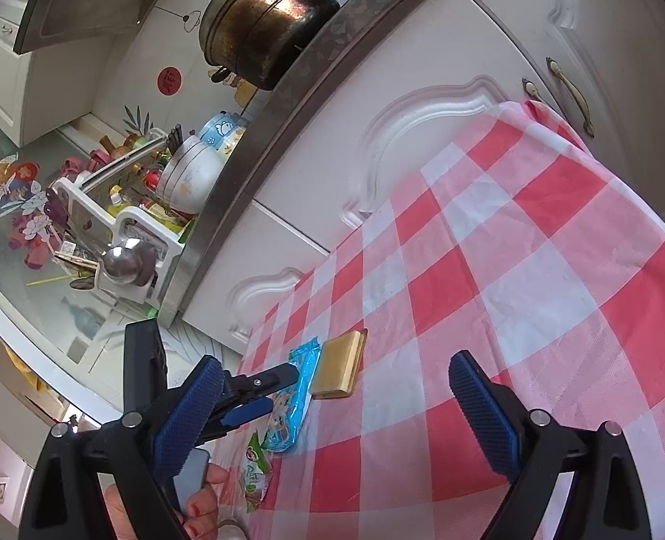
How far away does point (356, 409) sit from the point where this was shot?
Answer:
0.204m
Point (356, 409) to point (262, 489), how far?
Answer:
0.133m
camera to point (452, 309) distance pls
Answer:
0.182m
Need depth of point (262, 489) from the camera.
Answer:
0.217m
